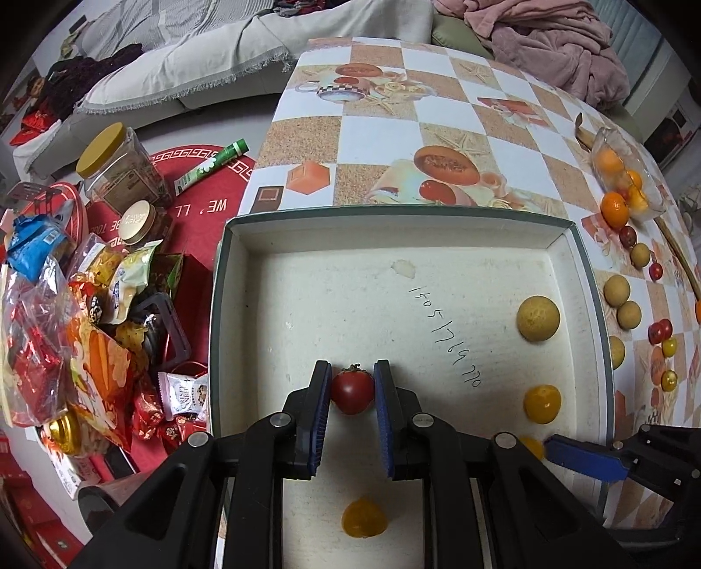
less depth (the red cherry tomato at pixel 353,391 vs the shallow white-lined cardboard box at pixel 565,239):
red cherry tomato
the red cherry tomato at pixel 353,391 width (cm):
2
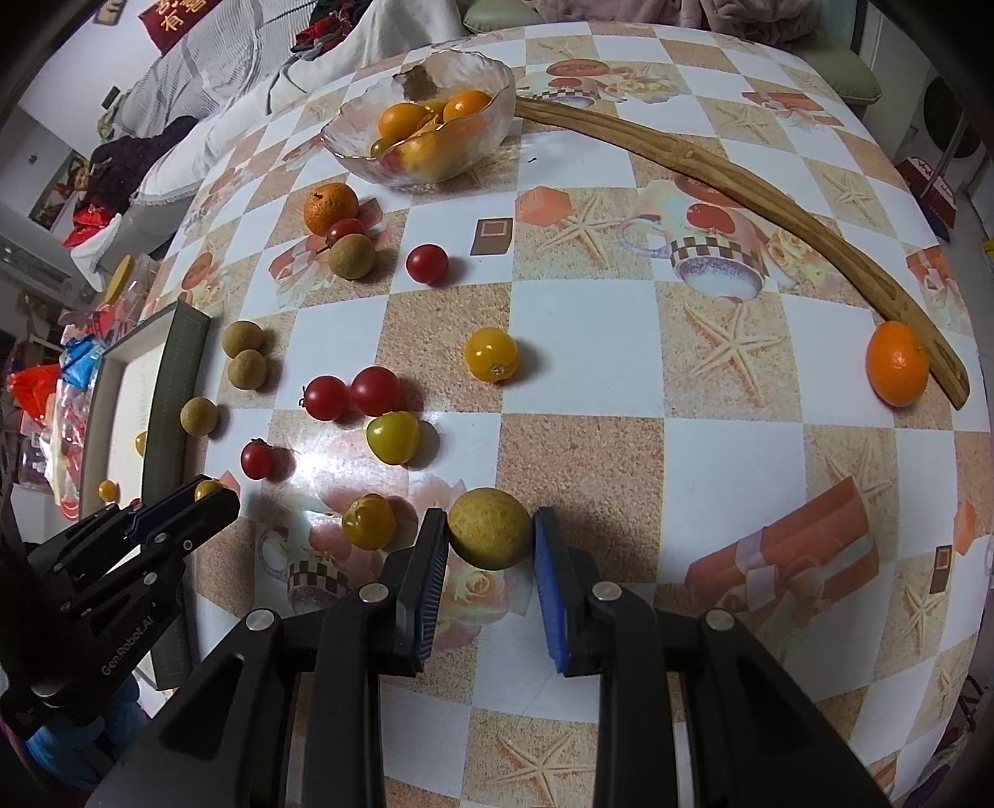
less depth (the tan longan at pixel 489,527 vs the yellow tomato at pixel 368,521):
tan longan
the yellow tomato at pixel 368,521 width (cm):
2
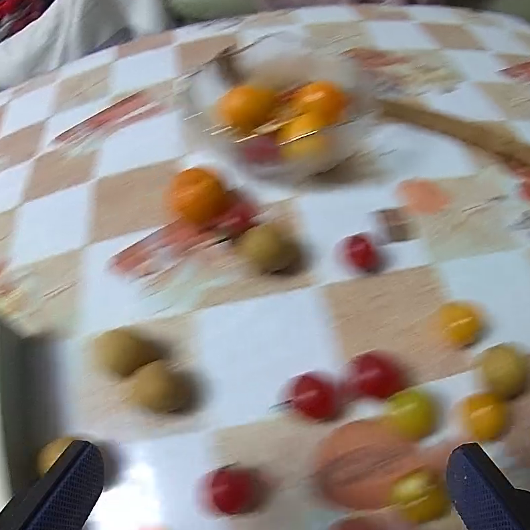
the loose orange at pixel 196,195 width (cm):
3
